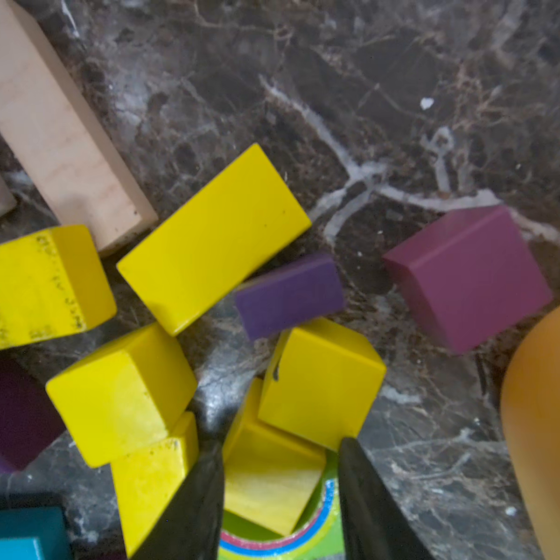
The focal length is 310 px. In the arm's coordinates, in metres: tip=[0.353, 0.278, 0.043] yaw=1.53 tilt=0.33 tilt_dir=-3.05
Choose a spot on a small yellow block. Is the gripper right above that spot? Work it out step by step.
Small yellow block: pixel (271, 489)
Where the gripper would land: (282, 454)
Gap right in the image ≈ -0.004 m
Gap up in the image ≈ -0.012 m
Image right, in the arm's axes = (cos(yaw), sin(yaw)) = (cos(1.53), sin(1.53)) = (0.041, 0.999)
Image up, in the arm's axes = (-sin(yaw), cos(yaw)) = (-0.999, 0.041)
Move = gap right × image right + gap up × image up = -0.004 × (0.041, 0.999) + (-0.012) × (-0.999, 0.041) = (0.012, -0.004) m
Goal = tip + move = (0.353, 0.278) + (0.012, -0.004) = (0.365, 0.274) m
Length of the move = √(0.012² + (-0.004)²) = 0.013 m
Lined up (within 0.02 m)? 0.013 < 0.02, so yes
